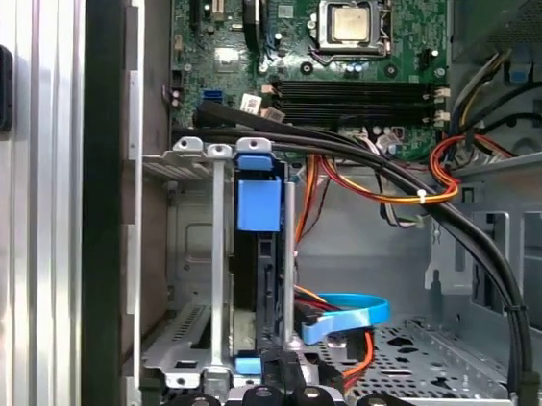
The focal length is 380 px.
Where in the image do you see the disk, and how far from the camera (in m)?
[258,261], 0.199 m

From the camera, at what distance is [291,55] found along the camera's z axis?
1.115 ft

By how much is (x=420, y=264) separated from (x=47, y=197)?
35.3 centimetres

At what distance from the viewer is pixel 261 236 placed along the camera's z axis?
0.200 m

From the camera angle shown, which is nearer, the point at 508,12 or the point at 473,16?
the point at 508,12

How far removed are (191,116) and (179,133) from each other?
3.3 cm

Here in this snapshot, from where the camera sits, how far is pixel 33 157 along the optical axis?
1.143ft

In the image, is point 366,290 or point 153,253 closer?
point 153,253

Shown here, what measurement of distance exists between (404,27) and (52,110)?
0.331m

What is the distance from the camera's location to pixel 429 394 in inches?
8.35

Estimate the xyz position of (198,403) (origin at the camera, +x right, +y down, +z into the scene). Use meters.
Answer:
(-0.020, 0.055, 0.102)

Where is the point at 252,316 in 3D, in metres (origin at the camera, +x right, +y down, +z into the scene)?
(-0.010, 0.060, 0.198)

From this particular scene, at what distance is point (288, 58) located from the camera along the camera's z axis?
13.37 inches

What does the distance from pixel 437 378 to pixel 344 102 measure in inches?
8.90

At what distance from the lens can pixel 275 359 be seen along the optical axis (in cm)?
15.2

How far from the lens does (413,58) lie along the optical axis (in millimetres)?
344

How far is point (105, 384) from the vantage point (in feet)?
0.571
